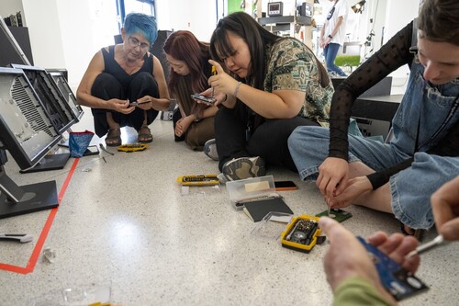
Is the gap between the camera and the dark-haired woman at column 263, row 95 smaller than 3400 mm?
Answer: yes
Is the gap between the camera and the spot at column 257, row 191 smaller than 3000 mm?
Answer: yes
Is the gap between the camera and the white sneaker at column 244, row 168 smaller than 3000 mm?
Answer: yes
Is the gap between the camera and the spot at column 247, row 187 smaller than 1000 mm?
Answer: no
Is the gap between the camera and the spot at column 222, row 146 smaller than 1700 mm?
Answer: no
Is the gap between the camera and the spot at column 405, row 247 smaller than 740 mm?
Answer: no
